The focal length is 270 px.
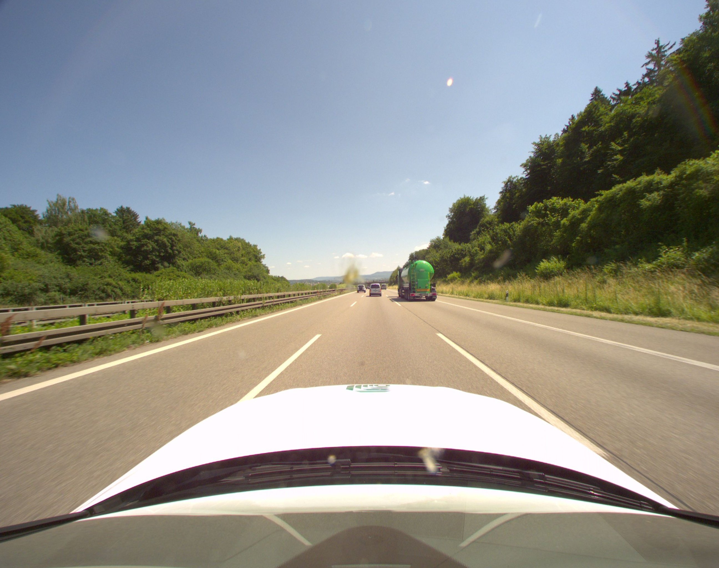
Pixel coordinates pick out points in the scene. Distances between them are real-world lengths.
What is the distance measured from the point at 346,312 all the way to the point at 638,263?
1670 centimetres

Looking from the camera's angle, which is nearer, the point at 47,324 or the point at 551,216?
the point at 47,324

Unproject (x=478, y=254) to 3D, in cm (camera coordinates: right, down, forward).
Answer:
(1755, -425, 4156)

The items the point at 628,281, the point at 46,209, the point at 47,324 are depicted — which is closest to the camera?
the point at 47,324

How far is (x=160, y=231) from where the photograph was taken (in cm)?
5740

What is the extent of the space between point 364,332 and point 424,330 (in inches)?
76.8

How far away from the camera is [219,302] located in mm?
12420

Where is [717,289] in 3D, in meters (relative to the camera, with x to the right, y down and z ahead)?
(13.14, 0.27, 10.02)

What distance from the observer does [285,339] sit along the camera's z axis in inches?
309

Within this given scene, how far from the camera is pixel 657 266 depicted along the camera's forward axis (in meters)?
13.5

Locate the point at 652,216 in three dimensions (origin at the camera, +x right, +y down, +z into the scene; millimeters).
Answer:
(18203, -4101, 17006)

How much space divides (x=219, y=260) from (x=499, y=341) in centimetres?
8152

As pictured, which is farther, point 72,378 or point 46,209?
point 46,209

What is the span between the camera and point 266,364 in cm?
529

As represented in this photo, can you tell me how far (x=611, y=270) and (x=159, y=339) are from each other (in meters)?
22.3

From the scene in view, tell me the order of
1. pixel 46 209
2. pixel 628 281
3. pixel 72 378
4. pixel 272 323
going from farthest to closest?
pixel 46 209 > pixel 628 281 > pixel 272 323 > pixel 72 378

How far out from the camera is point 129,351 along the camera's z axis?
261 inches

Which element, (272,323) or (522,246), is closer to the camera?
(272,323)

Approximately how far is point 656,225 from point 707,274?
23.4ft

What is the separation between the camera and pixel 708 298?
10095 mm

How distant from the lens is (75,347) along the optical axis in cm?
611

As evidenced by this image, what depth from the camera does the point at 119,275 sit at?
121 feet

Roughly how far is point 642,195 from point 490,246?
936 inches
